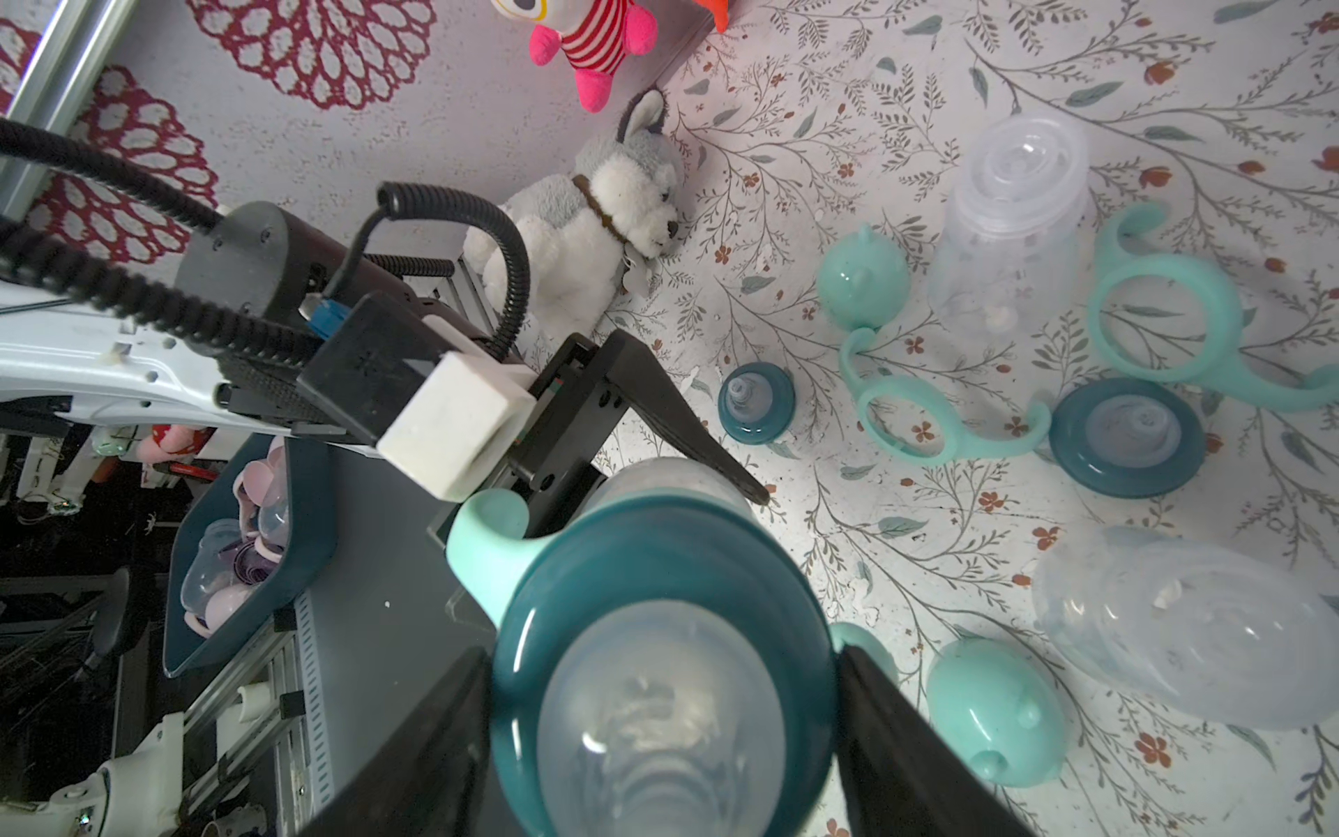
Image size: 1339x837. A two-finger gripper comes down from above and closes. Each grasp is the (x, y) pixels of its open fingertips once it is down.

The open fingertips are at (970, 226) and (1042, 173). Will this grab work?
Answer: No

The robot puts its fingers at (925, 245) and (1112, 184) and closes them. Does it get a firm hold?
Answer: Yes

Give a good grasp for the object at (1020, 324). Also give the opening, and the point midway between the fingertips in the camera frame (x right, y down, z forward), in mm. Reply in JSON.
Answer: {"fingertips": [[924, 214], [1112, 213]], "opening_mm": 80, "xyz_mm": [179, -95, 242]}

